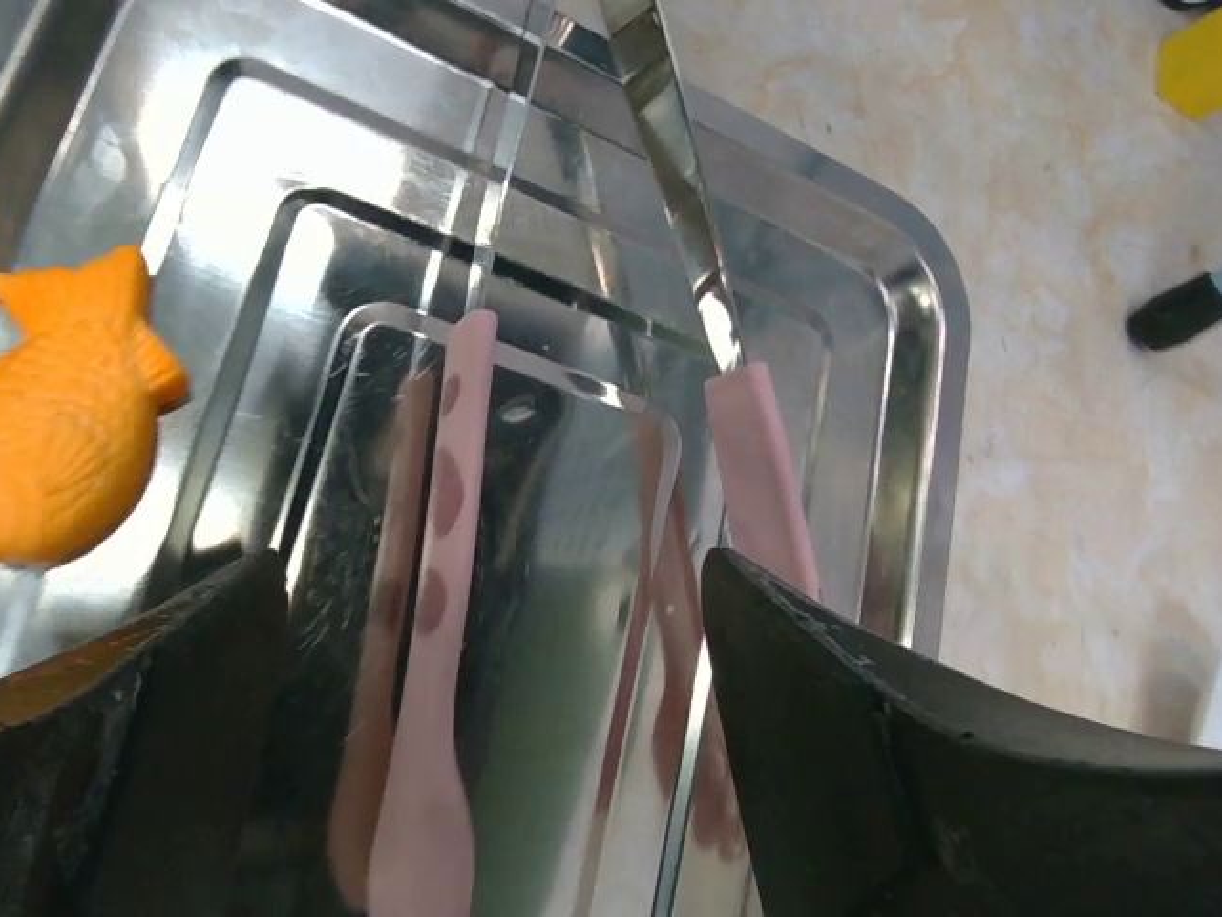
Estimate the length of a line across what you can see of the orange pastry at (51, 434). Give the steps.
True span ≈ 6.3 cm
Opposite edges: (7, 561), (118, 248)
Apparent span = √((118 − 7)² + (561 − 248)²) = 332 px
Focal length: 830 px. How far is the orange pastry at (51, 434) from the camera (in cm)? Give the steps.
Depth = focal length × true span ÷ apparent span = 830 × 6.3 ÷ 332 = 15.8 cm
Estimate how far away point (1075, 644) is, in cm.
25.9
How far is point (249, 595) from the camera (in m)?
0.135
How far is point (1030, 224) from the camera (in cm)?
28.1
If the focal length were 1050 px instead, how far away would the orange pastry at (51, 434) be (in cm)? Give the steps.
Depth = focal length × true span ÷ apparent span = 1050 × 6.3 ÷ 332 = 19.9 cm
